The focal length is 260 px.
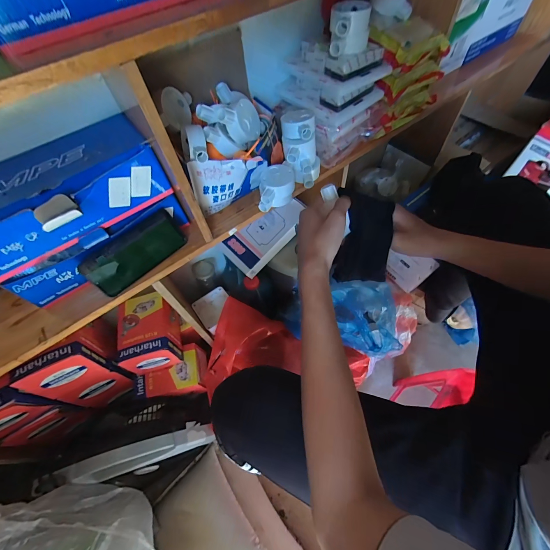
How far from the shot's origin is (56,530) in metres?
0.440

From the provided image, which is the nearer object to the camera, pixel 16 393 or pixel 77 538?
pixel 77 538

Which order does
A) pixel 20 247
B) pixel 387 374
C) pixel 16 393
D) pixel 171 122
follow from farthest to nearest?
pixel 387 374
pixel 16 393
pixel 171 122
pixel 20 247

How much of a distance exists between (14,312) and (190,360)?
0.390 metres

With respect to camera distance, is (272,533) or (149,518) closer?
(149,518)

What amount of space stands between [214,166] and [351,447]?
43.3cm

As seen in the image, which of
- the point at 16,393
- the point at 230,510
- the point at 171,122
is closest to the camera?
the point at 171,122

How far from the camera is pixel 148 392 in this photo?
69.3cm

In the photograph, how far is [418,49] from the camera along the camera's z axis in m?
0.496

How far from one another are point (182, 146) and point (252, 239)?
0.268 meters

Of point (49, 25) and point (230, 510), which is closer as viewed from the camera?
point (49, 25)

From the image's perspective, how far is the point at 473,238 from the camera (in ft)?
1.249

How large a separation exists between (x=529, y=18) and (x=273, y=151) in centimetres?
97.1

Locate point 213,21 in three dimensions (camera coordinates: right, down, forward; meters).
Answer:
(-0.069, -0.283, 0.293)

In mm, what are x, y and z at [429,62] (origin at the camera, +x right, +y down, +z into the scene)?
(319, -439, 542)

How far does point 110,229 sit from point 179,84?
0.963 ft

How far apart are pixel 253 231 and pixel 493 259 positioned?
48.6 centimetres

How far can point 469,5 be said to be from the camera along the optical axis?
22.62 inches

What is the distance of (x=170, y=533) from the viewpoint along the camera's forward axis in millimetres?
623

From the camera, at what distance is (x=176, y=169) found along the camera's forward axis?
370 mm

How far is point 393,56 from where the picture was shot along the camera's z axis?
497 mm

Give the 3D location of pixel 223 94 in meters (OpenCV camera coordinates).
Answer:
(-0.095, -0.331, 0.482)

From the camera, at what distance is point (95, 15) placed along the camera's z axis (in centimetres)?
27.5
